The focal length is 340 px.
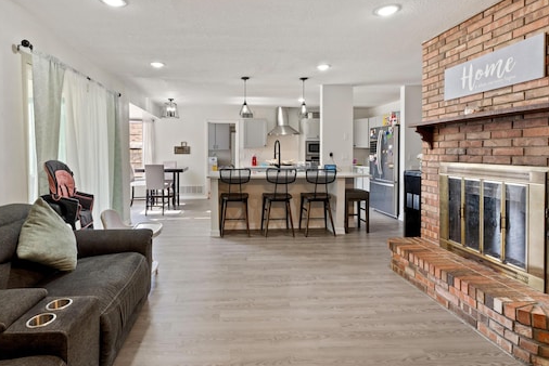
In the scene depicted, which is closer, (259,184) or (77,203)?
(77,203)

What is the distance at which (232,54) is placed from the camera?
389 cm

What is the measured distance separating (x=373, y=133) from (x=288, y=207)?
3.02m

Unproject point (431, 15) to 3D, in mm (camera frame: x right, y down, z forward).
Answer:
(1338, -1447, 2950)

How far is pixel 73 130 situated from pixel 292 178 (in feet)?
9.75

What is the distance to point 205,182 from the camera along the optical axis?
340 inches

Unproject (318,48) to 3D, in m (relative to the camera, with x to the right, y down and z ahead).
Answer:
(0.48, -1.52, 3.75)

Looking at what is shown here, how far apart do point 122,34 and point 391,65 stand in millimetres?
3349

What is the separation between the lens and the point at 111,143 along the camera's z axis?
4701mm

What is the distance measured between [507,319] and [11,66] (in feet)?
12.6

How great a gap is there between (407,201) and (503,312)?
2.47m

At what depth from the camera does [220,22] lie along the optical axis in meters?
2.93

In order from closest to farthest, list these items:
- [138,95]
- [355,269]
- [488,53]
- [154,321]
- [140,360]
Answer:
1. [140,360]
2. [154,321]
3. [488,53]
4. [355,269]
5. [138,95]

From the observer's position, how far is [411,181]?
4.48 meters

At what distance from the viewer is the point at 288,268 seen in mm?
3581

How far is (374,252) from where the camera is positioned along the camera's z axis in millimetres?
4187

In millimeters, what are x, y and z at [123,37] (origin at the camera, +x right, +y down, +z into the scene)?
(-1536, -1480, 3224)

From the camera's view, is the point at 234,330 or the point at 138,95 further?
the point at 138,95

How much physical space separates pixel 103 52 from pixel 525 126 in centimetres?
408

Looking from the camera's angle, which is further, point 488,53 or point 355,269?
point 355,269

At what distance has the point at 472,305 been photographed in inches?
97.8

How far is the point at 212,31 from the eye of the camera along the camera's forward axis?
3.16 meters

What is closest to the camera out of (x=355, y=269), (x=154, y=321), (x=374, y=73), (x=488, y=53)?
(x=154, y=321)
